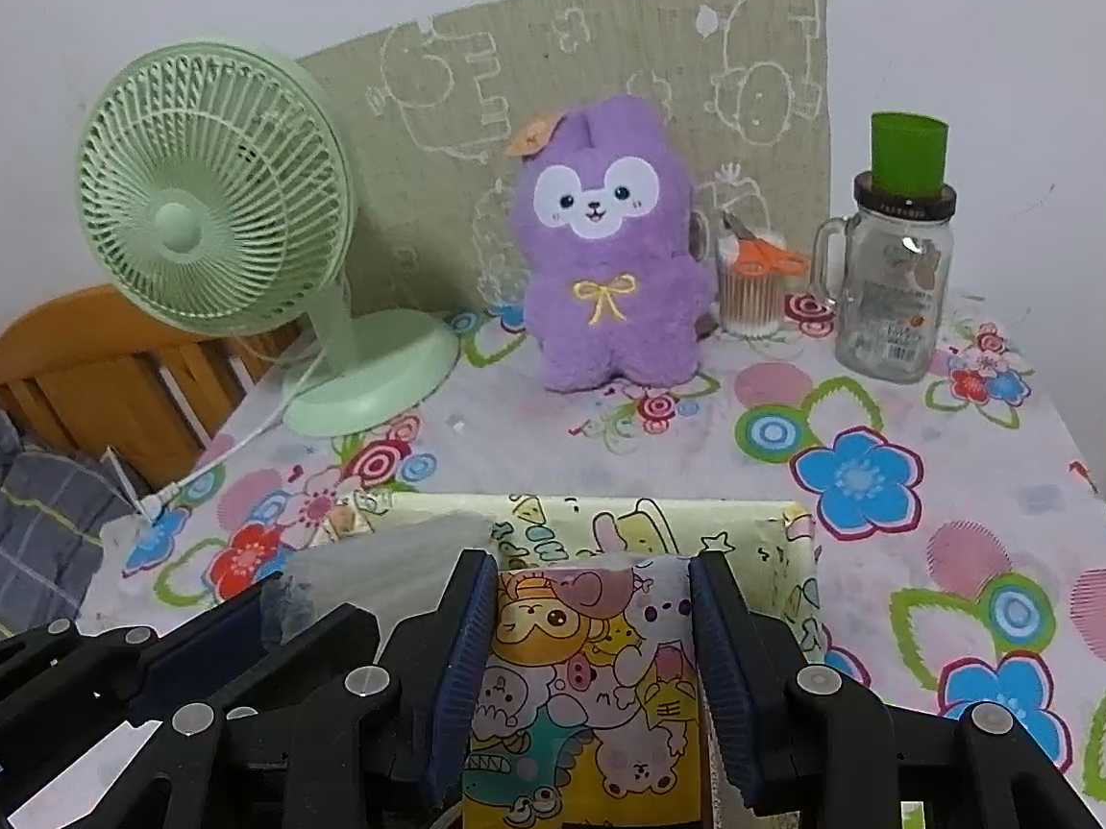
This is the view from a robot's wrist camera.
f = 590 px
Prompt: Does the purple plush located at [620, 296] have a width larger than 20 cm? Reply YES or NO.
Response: NO.

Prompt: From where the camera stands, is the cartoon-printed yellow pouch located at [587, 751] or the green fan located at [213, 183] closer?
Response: The cartoon-printed yellow pouch.

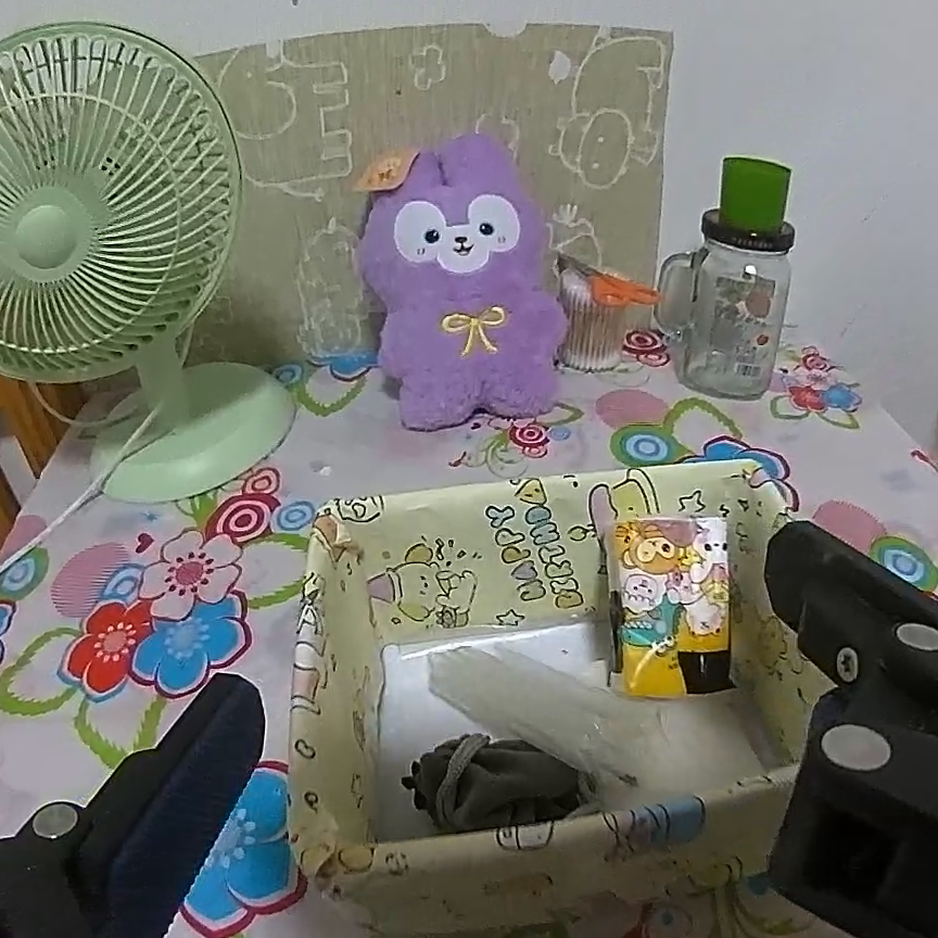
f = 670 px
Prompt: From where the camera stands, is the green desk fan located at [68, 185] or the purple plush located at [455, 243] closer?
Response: The green desk fan.

